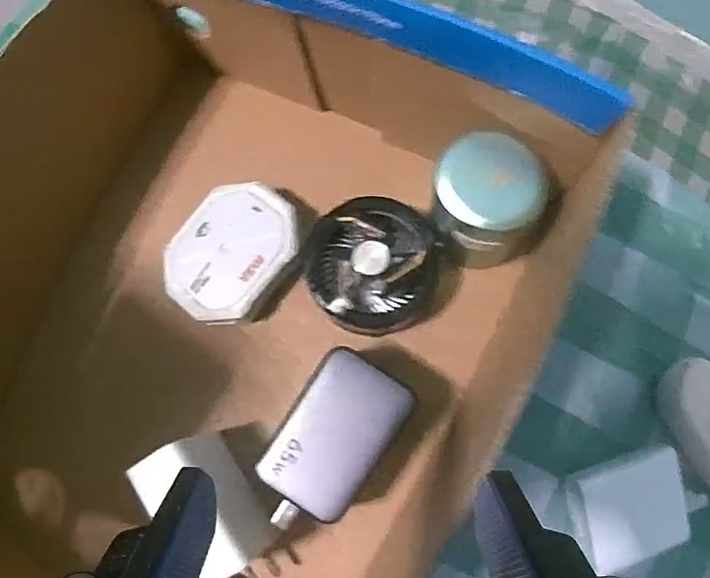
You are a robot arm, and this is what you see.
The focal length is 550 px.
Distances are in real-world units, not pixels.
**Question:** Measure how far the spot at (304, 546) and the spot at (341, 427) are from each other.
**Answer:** Just about 7.4 cm.

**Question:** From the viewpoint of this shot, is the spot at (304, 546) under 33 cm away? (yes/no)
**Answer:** yes

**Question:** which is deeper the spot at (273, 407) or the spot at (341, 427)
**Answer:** It's the spot at (273, 407).

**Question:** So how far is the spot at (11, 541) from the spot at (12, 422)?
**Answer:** ~7.1 cm

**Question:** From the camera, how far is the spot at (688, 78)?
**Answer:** Roughly 60.2 cm.

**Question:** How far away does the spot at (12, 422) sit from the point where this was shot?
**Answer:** Maybe 26.1 cm.

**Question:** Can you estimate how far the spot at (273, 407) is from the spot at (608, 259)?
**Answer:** Roughly 17.9 cm in a straight line.

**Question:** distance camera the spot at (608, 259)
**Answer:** Around 25.3 cm.

